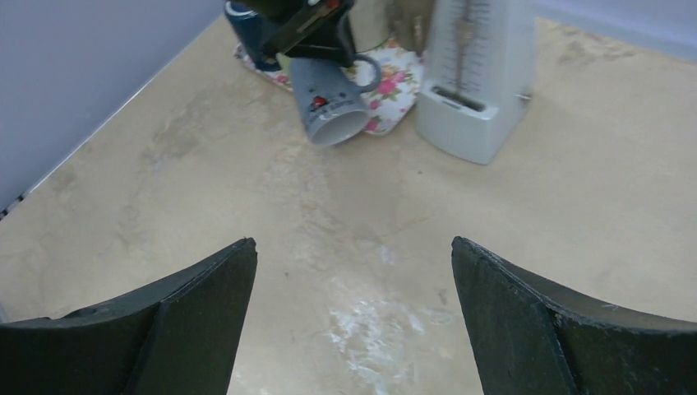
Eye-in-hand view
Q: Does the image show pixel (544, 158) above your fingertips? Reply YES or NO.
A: YES.
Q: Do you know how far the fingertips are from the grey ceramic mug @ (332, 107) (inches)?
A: My estimate: 8.8 inches.
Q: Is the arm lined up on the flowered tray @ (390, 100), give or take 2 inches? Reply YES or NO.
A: NO.
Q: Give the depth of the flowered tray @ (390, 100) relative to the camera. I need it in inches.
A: I'd estimate 17.1 inches.
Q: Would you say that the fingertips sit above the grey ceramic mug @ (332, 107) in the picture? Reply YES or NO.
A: NO.
